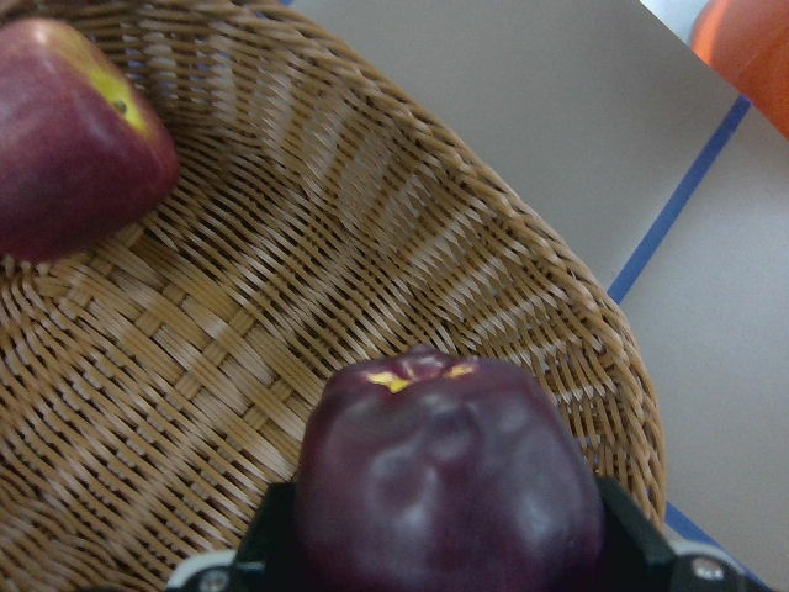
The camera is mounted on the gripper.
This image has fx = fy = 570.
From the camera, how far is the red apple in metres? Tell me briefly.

Depth: 0.182 m.

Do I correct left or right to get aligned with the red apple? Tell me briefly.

Left, that's it.

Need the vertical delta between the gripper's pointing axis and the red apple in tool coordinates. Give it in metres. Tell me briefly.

Looks like 0.098 m up.

